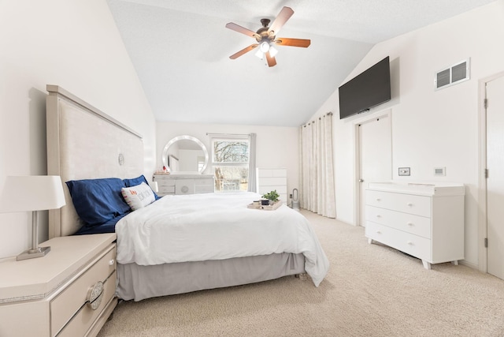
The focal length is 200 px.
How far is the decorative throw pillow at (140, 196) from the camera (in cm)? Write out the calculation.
Edges: (124, 200), (152, 190)
Real span: about 30.7 cm
Span in pixels = sqrt((152 - 124)^2 + (200 - 190)^2) = 30 px
Depth = focal length * real span / span in pixels = 200 * 30.7 / 30 = 204.7 cm
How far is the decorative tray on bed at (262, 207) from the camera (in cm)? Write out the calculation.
Edges: (247, 205), (281, 205)
Real span: about 34.6 cm
Span in pixels = 281 - 247 = 34 px
Depth = focal length * real span / span in pixels = 200 * 34.6 / 34 = 203.5 cm
